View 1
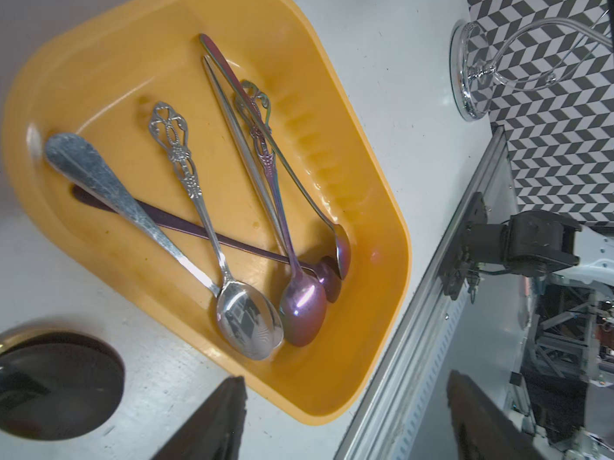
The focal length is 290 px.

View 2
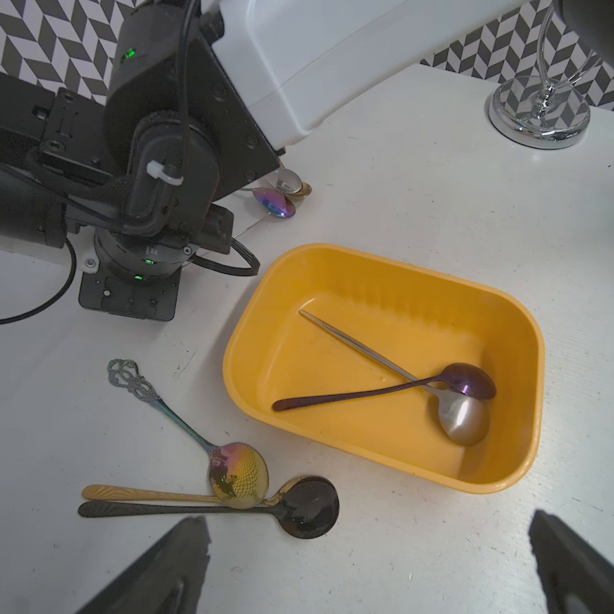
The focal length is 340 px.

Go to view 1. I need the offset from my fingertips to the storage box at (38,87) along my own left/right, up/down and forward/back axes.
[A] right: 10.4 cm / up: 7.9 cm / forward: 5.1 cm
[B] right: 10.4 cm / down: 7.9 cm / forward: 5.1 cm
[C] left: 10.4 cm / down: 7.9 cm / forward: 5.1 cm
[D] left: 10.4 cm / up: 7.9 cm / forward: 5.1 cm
D
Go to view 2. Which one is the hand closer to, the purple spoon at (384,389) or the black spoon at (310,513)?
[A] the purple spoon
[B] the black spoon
B
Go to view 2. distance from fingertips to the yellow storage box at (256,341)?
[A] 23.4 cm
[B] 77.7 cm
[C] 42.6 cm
A
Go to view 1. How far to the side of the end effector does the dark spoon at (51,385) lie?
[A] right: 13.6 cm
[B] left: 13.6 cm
B
